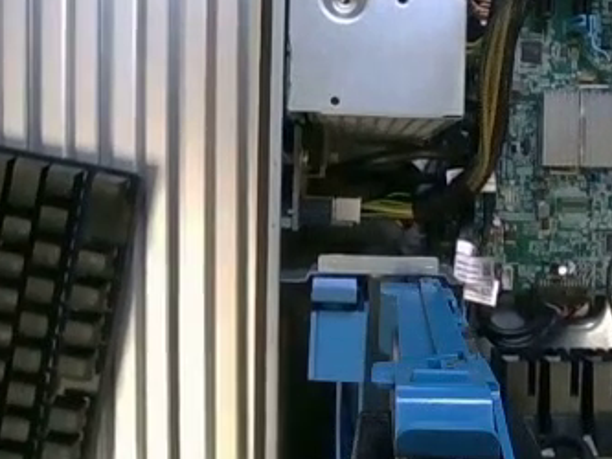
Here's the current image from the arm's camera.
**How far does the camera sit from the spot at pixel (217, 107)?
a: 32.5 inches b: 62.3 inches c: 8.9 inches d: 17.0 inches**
d

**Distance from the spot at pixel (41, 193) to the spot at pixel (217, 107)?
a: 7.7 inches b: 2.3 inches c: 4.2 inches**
c

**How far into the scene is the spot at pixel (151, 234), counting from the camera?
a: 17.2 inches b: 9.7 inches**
a

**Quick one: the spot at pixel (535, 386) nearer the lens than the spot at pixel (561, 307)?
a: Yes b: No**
a

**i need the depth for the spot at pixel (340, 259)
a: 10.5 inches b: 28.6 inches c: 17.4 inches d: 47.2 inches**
a

